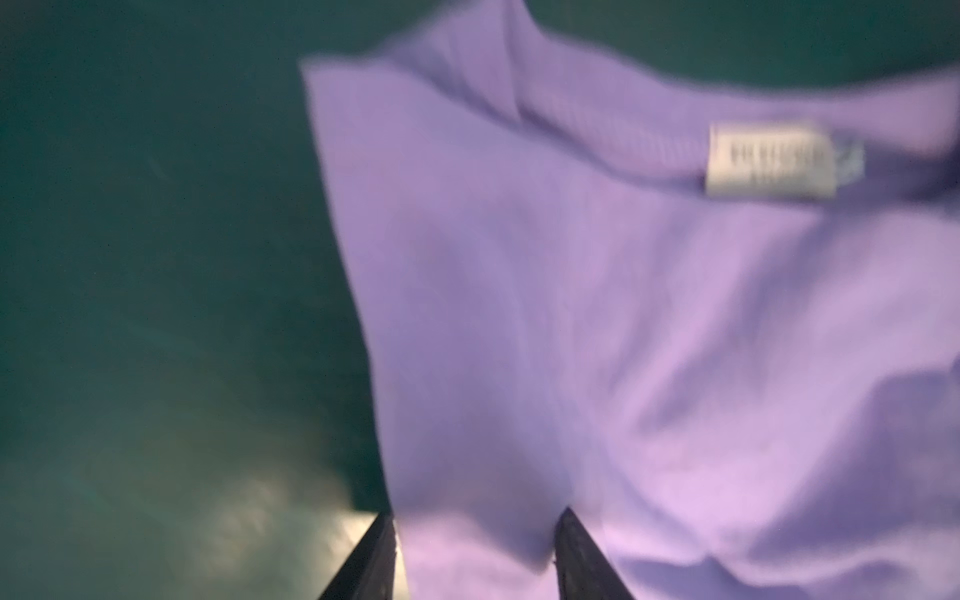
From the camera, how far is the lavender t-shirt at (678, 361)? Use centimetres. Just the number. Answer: 9.0
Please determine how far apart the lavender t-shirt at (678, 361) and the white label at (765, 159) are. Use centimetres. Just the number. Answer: 5.4
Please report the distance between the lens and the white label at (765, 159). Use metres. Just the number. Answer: 0.088
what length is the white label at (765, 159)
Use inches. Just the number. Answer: 1.4
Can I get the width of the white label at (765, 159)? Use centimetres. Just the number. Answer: 1.7
